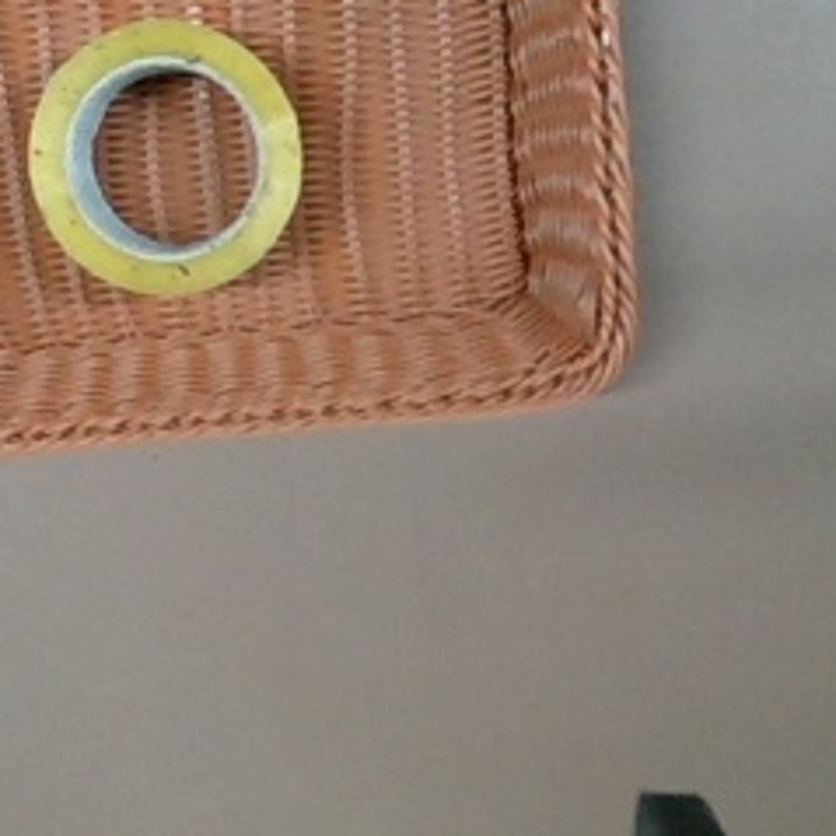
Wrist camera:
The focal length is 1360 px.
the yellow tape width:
0.110 m.
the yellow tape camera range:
0.546 m.
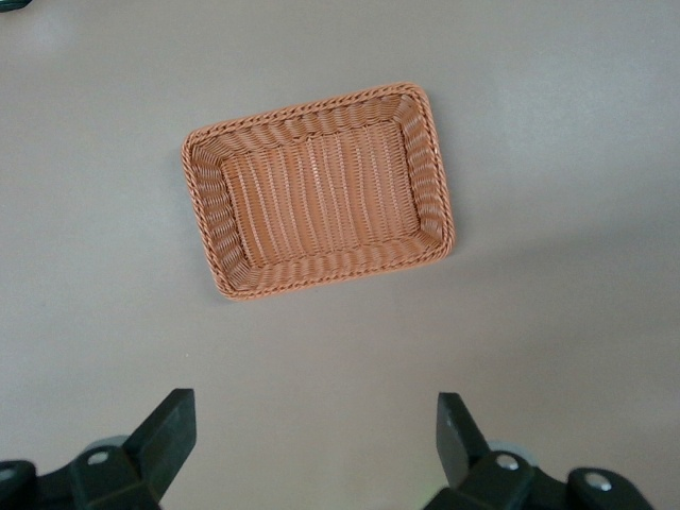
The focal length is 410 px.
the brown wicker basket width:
0.242 m.
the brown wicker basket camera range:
0.619 m.
